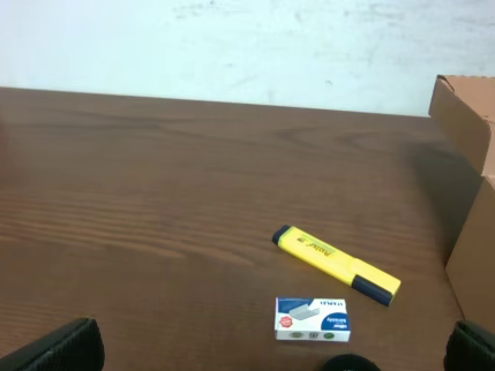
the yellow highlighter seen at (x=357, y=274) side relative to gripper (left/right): right
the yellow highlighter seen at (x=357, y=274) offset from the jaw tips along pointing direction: 7 in
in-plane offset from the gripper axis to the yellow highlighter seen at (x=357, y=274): 3 in to the right, 4 in down
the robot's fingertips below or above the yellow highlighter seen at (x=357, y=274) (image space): below
